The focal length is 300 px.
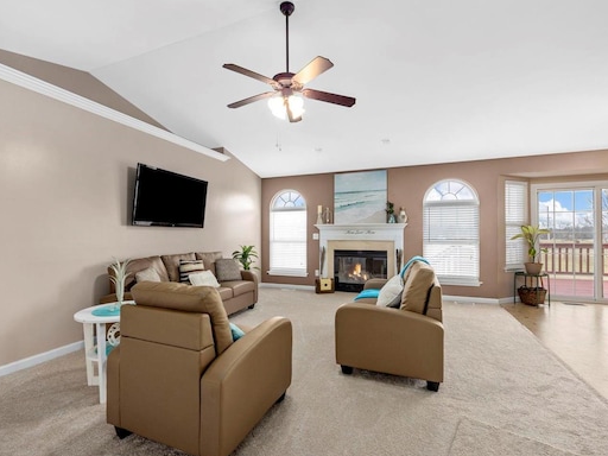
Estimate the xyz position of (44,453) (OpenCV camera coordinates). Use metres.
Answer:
(-1.47, 1.28, 1.63)

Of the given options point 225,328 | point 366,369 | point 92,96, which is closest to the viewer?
point 225,328

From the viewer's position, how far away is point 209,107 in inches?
168

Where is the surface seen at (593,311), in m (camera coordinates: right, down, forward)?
(4.48, 1.30, 4.60)

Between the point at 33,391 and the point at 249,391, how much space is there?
77.4 inches

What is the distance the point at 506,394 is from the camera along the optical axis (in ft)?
7.45

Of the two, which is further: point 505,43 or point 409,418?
point 505,43

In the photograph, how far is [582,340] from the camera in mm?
3410

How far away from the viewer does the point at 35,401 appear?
2154 mm

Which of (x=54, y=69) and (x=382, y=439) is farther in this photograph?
(x=54, y=69)

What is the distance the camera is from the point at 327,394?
2.26 metres

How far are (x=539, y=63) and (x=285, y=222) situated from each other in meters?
4.93

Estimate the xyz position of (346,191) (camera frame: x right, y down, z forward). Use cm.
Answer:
(88, -75, 617)

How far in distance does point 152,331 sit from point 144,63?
3.33 m

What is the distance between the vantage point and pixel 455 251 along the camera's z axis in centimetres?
551

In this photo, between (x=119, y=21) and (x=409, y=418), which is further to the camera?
(x=119, y=21)

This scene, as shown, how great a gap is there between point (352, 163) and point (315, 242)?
1.85 metres

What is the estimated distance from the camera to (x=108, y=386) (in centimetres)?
174

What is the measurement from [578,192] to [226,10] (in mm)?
6286

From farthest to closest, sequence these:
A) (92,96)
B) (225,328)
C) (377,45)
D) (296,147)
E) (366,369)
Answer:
(296,147), (92,96), (377,45), (366,369), (225,328)

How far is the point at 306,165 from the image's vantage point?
19.9ft

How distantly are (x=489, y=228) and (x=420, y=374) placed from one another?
3.96m

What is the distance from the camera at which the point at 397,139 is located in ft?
15.9
